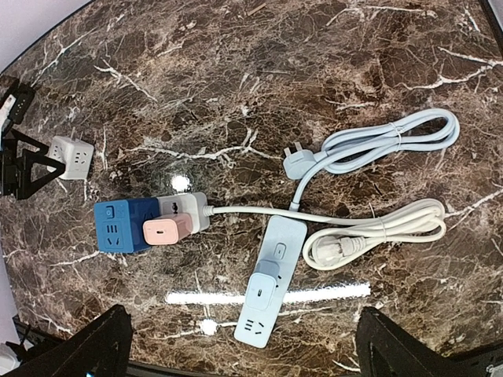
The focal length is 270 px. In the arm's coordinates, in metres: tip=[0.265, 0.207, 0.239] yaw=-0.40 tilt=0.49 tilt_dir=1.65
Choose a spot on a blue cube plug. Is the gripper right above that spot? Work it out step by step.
Blue cube plug: at (119, 219)
Where the gripper would land: (290, 233)
Gap right in the picture: about -0.175 m
Gap up in the picture: about 0.017 m
Picture right, in the arm's axes = (cos(yaw), sin(yaw)) = (cos(-0.40), sin(-0.40)) = (0.921, -0.389)
Picture up, in the arm's axes = (-sin(yaw), cos(yaw)) = (0.389, 0.921)
Move = gap right * picture right + gap up * picture up = -0.175 * (0.921, -0.389) + 0.017 * (0.389, 0.921) = (-0.155, 0.084) m
Target = tip + move = (0.265, 0.207) + (-0.155, 0.084) = (0.110, 0.291) m
Distance to move = sqrt((-0.155)^2 + 0.084^2) = 0.176 m
Lined up (within 0.02 m)? 0.176 >= 0.02, so no
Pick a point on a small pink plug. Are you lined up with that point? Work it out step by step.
Small pink plug: at (167, 229)
Where the gripper would land: (290, 233)
Gap right in the picture: about -0.124 m
Gap up in the picture: about 0.006 m
Picture right, in the arm's axes = (cos(yaw), sin(yaw)) = (cos(-0.40), sin(-0.40)) = (0.921, -0.389)
Picture up, in the arm's axes = (-sin(yaw), cos(yaw)) = (0.389, 0.921)
Move = gap right * picture right + gap up * picture up = -0.124 * (0.921, -0.389) + 0.006 * (0.389, 0.921) = (-0.112, 0.054) m
Target = tip + move = (0.265, 0.207) + (-0.112, 0.054) = (0.153, 0.261) m
Distance to move = sqrt((-0.112)^2 + 0.054^2) = 0.124 m
Lined up (within 0.02 m)? 0.124 >= 0.02, so no
